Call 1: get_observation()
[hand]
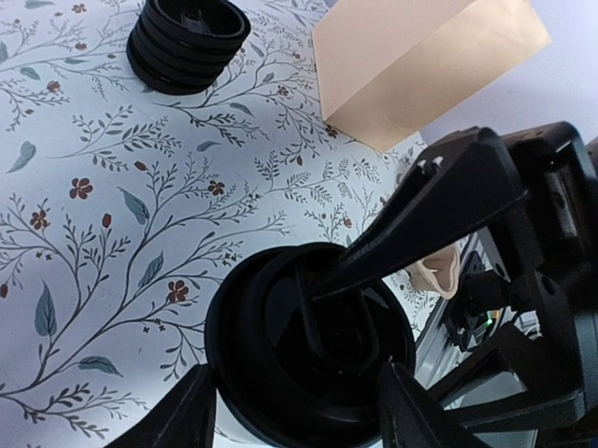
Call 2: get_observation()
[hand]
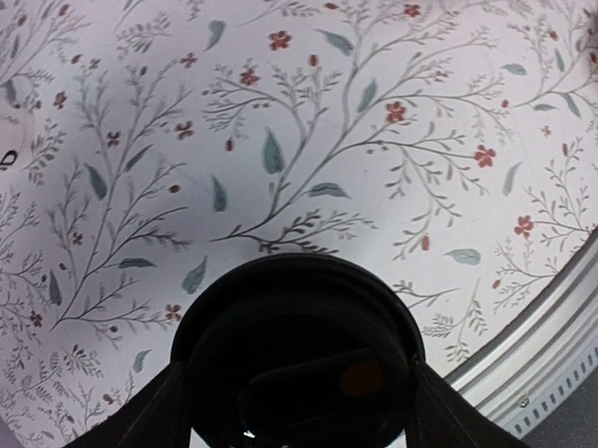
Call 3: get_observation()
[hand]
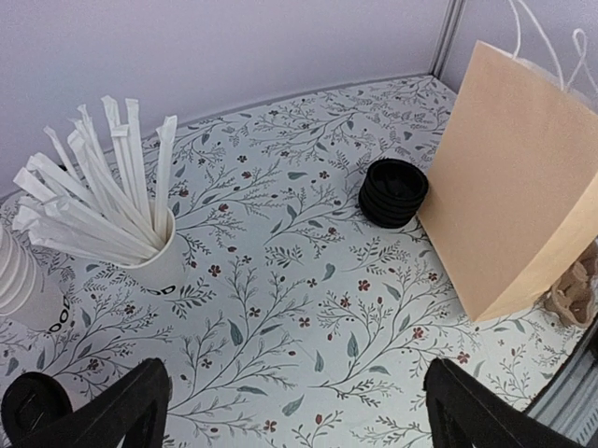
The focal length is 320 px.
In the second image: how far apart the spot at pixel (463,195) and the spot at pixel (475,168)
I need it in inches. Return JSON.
{"value_in": 0.9}

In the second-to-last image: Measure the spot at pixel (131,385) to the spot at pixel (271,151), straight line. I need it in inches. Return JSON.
{"value_in": 9.0}

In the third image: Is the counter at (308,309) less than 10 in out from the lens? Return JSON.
{"value": false}

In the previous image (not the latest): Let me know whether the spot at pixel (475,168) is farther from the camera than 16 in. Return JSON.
{"value": false}

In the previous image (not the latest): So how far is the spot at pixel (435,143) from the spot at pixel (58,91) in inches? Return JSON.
{"value_in": 12.4}

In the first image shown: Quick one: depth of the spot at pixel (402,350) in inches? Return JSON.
{"value_in": 4.9}

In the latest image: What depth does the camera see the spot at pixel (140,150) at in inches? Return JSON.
{"value_in": 10.9}

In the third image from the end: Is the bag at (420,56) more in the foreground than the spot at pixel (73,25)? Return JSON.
{"value": false}

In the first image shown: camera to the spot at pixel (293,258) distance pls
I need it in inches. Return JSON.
{"value_in": 4.8}

